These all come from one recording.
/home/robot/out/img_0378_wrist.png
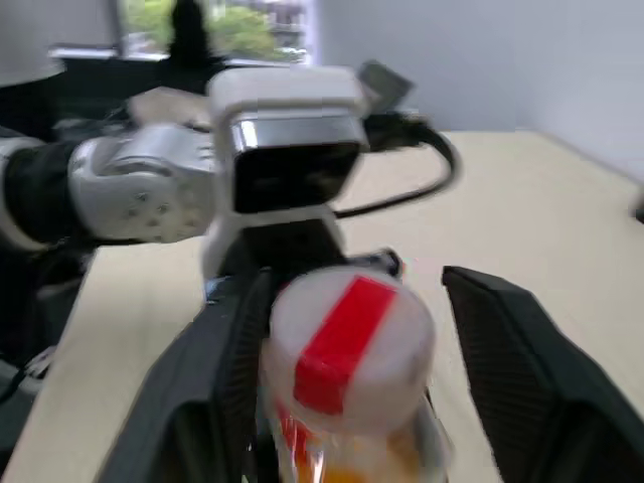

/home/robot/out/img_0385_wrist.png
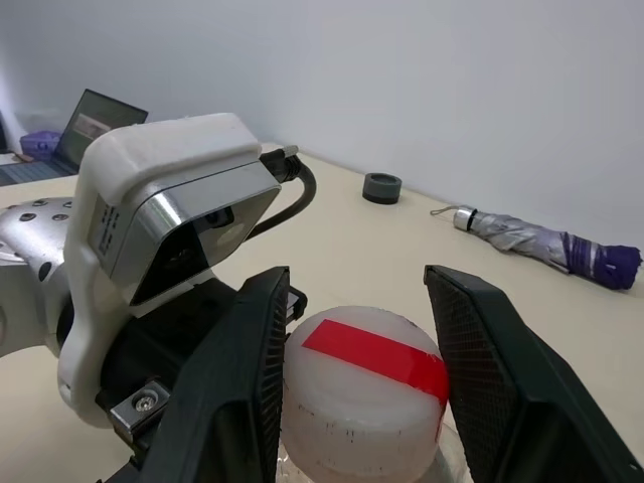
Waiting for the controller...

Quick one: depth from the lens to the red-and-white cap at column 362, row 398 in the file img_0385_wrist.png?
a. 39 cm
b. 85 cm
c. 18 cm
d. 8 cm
d

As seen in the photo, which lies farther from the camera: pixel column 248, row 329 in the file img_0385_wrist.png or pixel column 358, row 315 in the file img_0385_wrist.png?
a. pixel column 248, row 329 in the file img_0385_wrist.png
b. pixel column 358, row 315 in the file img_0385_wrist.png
b

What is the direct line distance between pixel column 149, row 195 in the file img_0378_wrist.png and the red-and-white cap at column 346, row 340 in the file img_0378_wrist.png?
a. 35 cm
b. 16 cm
b

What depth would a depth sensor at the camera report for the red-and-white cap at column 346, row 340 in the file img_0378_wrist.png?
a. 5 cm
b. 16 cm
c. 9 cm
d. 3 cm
c

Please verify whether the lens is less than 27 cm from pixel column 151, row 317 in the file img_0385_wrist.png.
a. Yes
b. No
a

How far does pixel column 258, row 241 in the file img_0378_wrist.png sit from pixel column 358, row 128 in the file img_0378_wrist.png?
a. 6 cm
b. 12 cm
a

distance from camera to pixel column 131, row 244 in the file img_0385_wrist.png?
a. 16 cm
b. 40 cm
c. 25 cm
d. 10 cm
d

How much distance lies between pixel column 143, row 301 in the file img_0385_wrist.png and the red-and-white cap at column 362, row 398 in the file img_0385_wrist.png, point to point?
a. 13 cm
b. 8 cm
b

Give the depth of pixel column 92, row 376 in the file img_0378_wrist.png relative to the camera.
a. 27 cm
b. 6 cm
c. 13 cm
a

